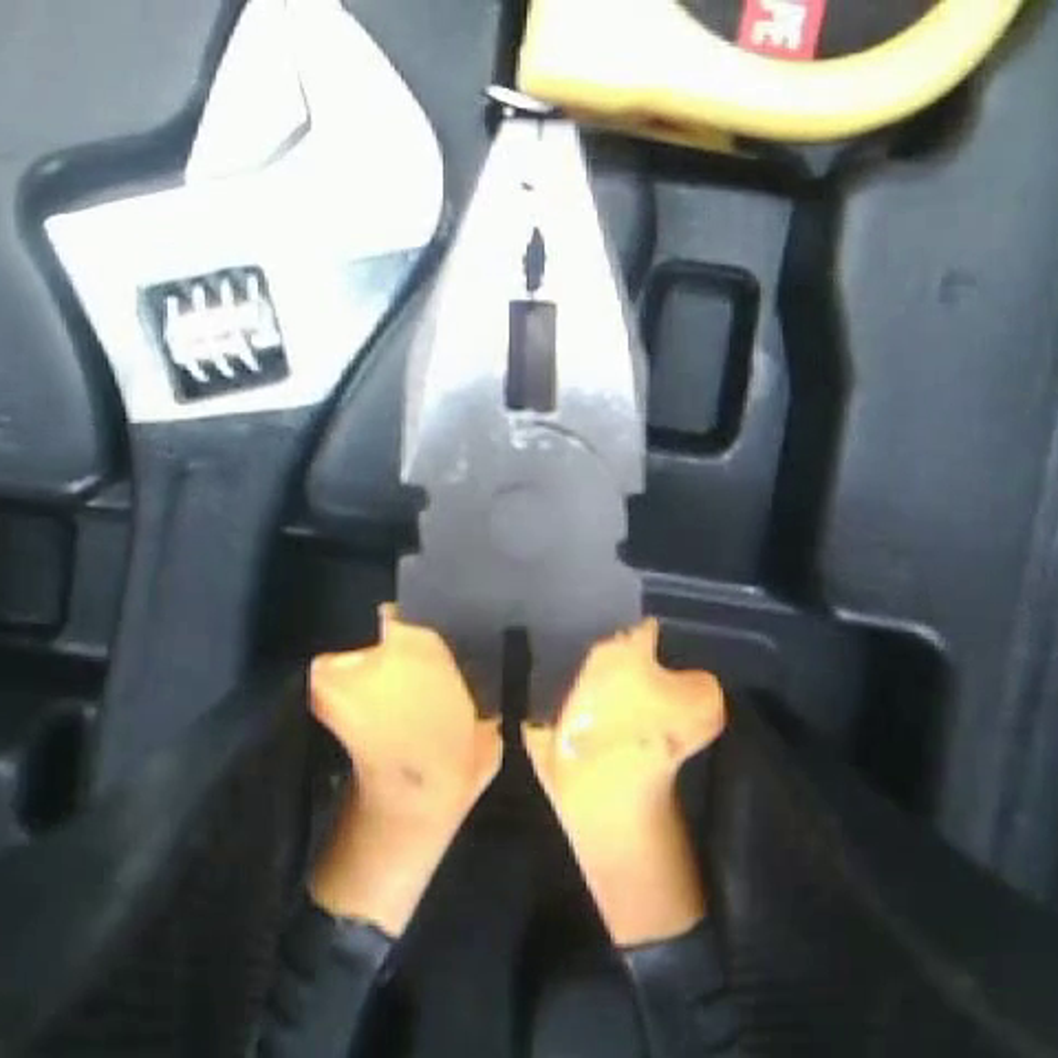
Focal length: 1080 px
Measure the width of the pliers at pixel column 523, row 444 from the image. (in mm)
around 25 mm
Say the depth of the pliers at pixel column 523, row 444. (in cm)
around 11.3 cm
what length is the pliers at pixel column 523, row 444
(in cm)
around 5.3 cm
